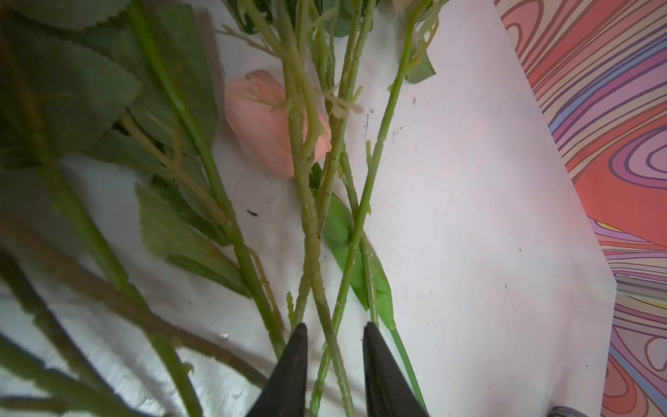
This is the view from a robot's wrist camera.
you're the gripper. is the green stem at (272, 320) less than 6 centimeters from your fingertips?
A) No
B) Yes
B) Yes
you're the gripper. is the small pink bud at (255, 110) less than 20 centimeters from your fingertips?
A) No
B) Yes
B) Yes
